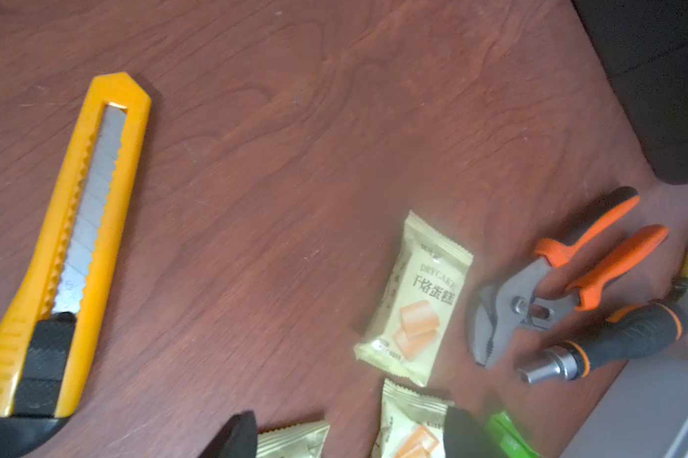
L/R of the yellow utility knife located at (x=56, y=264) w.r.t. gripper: left
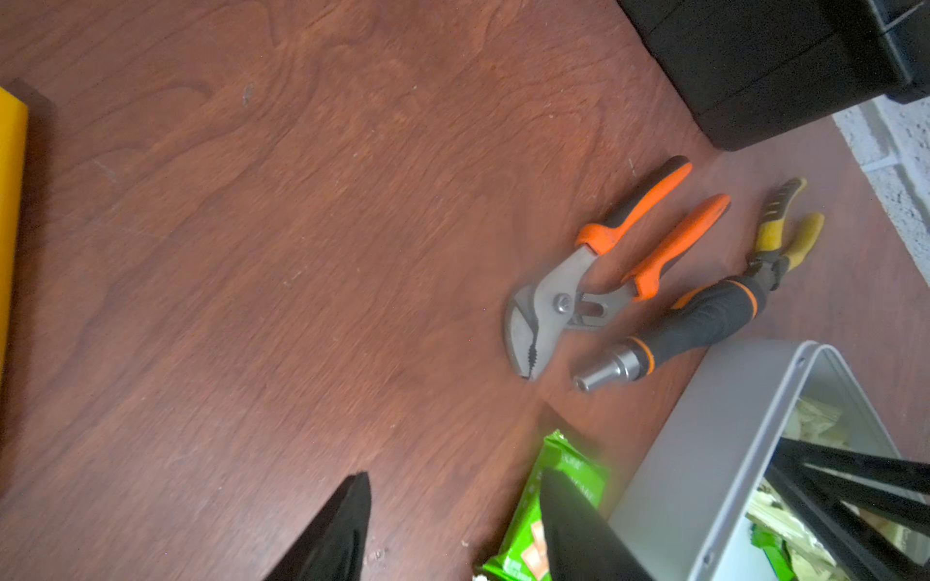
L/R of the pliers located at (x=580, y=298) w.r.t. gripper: right
